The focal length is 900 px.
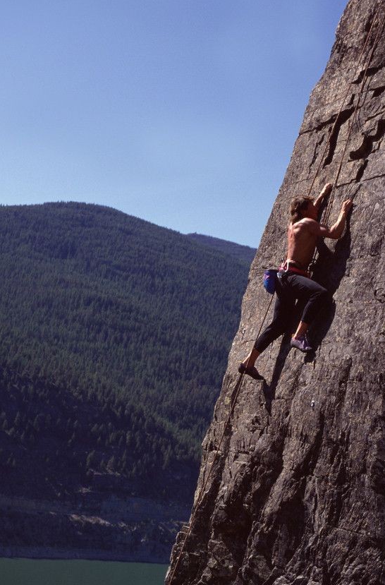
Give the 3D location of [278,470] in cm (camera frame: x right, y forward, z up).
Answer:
(90, 934, -186)

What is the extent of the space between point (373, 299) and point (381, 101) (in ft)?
8.27

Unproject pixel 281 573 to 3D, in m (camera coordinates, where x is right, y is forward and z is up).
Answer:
(0.89, 8.89, -2.80)

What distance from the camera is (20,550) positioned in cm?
7128

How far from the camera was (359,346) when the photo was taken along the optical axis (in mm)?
8828

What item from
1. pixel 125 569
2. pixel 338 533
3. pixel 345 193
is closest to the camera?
pixel 338 533

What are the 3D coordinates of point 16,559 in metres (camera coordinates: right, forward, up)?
(-13.75, 69.40, -20.83)

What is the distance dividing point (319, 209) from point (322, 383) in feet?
7.37

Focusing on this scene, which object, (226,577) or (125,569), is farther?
(125,569)

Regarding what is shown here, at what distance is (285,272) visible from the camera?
974 cm

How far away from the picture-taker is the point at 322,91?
37.0 feet

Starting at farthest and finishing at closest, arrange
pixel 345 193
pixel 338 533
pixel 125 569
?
pixel 125 569 > pixel 345 193 > pixel 338 533

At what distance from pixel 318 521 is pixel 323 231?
3.01m

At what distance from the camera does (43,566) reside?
222 ft

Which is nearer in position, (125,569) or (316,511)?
(316,511)

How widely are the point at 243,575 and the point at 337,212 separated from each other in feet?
13.3

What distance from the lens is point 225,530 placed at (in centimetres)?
978

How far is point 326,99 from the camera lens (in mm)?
11098

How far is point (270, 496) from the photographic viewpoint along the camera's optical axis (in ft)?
30.5

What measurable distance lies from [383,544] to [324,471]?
3.08 ft

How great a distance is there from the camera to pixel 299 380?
31.1ft

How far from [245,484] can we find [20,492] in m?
72.8
